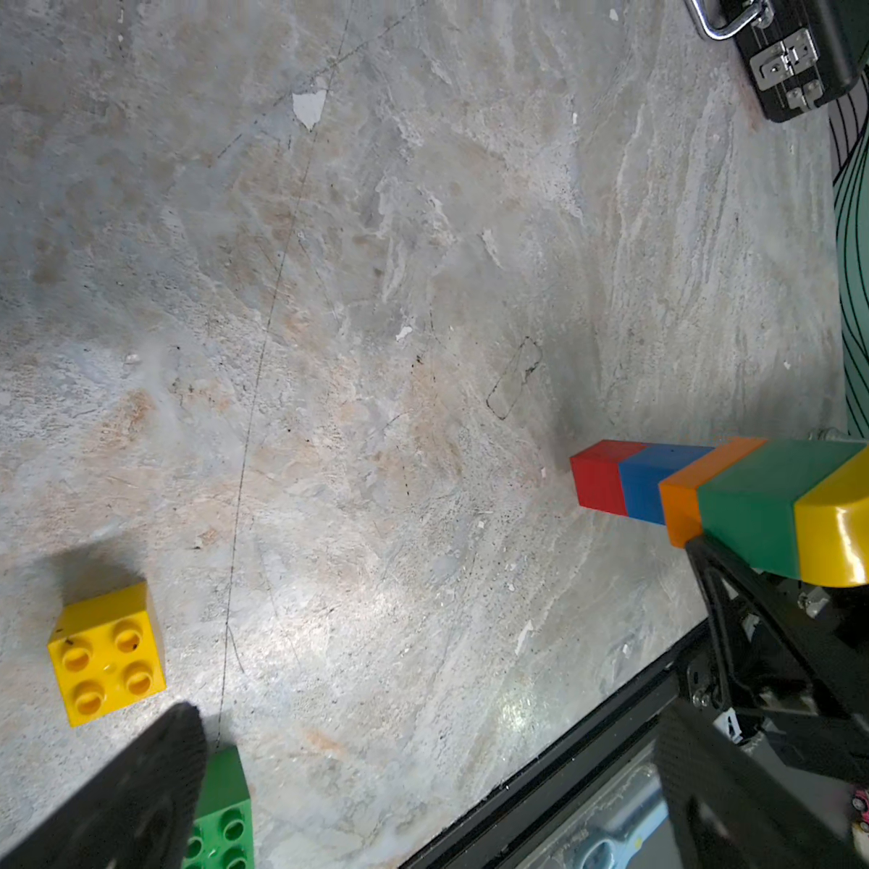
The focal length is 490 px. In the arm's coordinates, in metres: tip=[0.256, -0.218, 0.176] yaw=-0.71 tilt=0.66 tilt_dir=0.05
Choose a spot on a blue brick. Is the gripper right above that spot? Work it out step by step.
Blue brick: pixel (657, 460)
Going straight down, the gripper lands at: (262, 540)
Offset right in the picture ≈ 0.201 m
Offset up in the picture ≈ 0.034 m
Picture right, in the arm's axes = (cos(yaw), sin(yaw)) = (cos(-0.71), sin(-0.71)) = (0.758, -0.652)
Picture up, in the arm's axes = (-sin(yaw), cos(yaw)) = (0.652, 0.758)
Move = offset right * picture right + offset up * picture up = 0.201 * (0.758, -0.652) + 0.034 * (0.652, 0.758) = (0.175, -0.105) m
Target = tip + move = (0.256, -0.218) + (0.175, -0.105) = (0.431, -0.323) m
Length of the move = sqrt(0.175^2 + (-0.105)^2) = 0.204 m
Lined up (within 0.02 m)? 0.204 >= 0.02, so no
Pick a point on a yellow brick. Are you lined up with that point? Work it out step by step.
Yellow brick: pixel (102, 647)
Going straight down, the gripper lands at: (262, 540)
Offset right in the picture ≈ -0.065 m
Offset up in the picture ≈ -0.023 m
Picture right, in the arm's axes = (cos(yaw), sin(yaw)) = (cos(-0.71), sin(-0.71)) = (0.758, -0.652)
Picture up, in the arm's axes = (-sin(yaw), cos(yaw)) = (0.652, 0.758)
Move = offset right * picture right + offset up * picture up = -0.065 * (0.758, -0.652) + (-0.023) * (0.652, 0.758) = (-0.064, 0.025) m
Target = tip + move = (0.256, -0.218) + (-0.064, 0.025) = (0.192, -0.193) m
Length of the move = sqrt((-0.064)^2 + 0.025^2) = 0.069 m
Lined up (within 0.02 m)? 0.069 >= 0.02, so no
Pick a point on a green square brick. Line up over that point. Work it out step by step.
Green square brick: pixel (749, 499)
Going straight down, the gripper lands at: (262, 540)
Offset right in the picture ≈ 0.171 m
Offset up in the picture ≈ 0.023 m
Picture right, in the arm's axes = (cos(yaw), sin(yaw)) = (cos(-0.71), sin(-0.71)) = (0.758, -0.652)
Picture up, in the arm's axes = (-sin(yaw), cos(yaw)) = (0.652, 0.758)
Move = offset right * picture right + offset up * picture up = 0.171 * (0.758, -0.652) + 0.023 * (0.652, 0.758) = (0.145, -0.094) m
Target = tip + move = (0.256, -0.218) + (0.145, -0.094) = (0.401, -0.312) m
Length of the move = sqrt(0.145^2 + (-0.094)^2) = 0.173 m
Lined up already (within 0.02 m)? 0.173 >= 0.02, so no
